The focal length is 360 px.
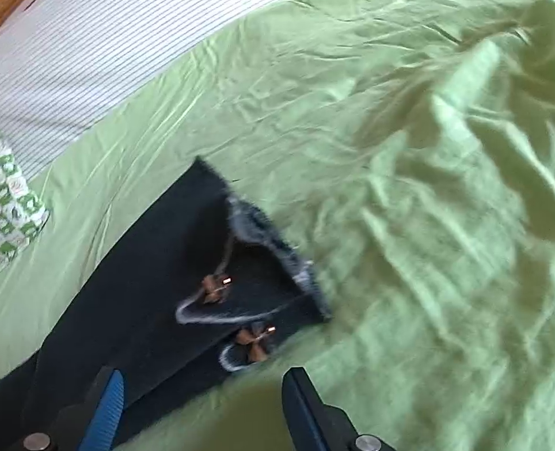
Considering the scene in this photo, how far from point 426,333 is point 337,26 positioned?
366mm

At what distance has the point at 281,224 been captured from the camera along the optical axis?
192mm

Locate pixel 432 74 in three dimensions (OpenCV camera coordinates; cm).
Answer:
(9.5, -9.1, 18.3)

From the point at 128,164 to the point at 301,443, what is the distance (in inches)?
18.78

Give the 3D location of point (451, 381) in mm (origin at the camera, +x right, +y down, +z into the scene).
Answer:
(57, 44, 93)

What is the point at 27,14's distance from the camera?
47.5 cm

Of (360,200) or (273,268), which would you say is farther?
(360,200)

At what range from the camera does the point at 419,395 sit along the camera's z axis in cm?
9.6

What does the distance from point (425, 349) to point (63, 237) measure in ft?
1.74

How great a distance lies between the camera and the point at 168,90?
54.1 centimetres

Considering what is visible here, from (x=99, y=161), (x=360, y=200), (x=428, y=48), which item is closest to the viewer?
(x=360, y=200)

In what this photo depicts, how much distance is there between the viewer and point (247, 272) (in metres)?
0.14

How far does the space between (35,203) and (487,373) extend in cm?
70.0

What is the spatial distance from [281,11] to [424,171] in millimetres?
452

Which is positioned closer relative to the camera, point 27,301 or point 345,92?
point 345,92

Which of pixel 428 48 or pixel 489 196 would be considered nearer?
pixel 489 196

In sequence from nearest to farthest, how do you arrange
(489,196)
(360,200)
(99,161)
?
1. (489,196)
2. (360,200)
3. (99,161)

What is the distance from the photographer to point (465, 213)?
130 mm

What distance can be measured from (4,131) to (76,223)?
295mm

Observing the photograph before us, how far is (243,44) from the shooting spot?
483 mm

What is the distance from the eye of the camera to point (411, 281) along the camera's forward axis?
12.5 cm

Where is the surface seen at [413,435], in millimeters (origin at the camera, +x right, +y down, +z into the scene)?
(44, 59, 88)

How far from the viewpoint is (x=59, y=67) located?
1.711ft
